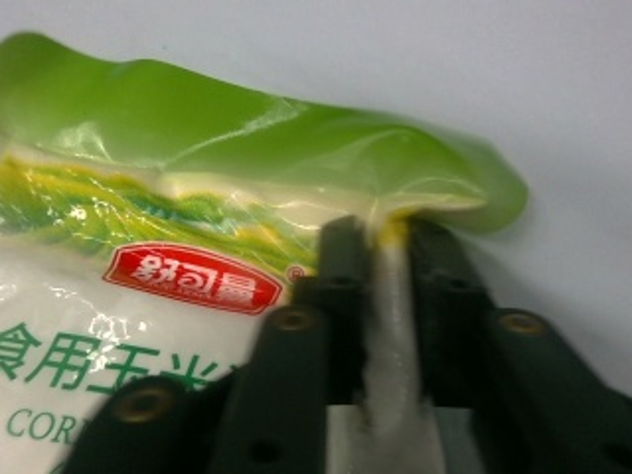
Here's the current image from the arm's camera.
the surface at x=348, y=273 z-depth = 0.079 metres
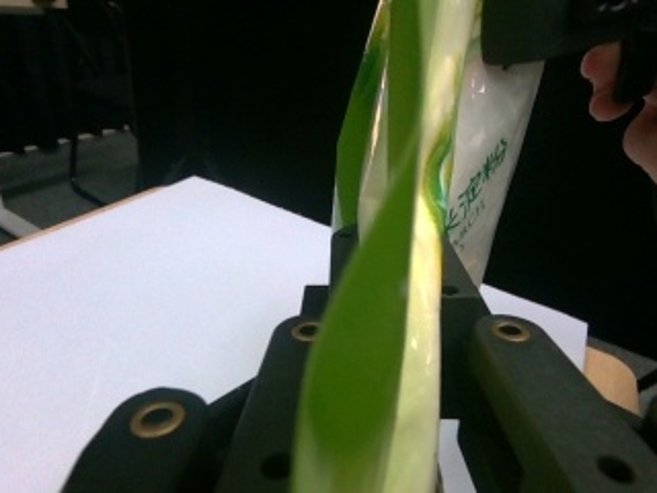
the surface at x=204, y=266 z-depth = 0.440 metres
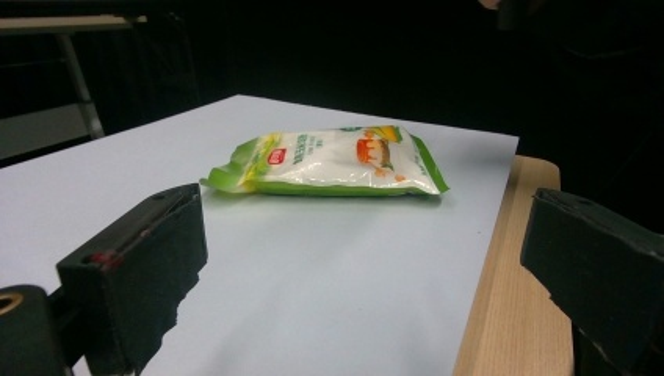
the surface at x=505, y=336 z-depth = 0.211 metres
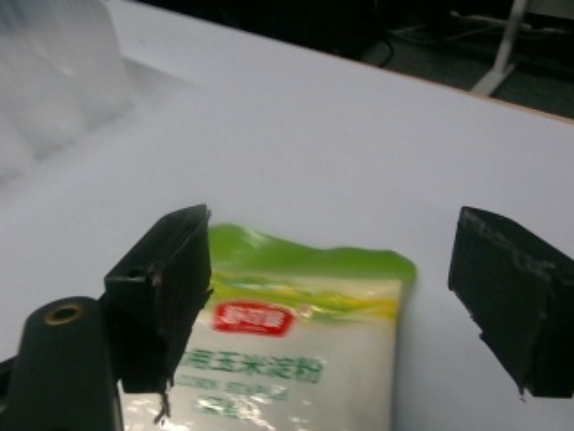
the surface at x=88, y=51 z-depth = 0.331 metres
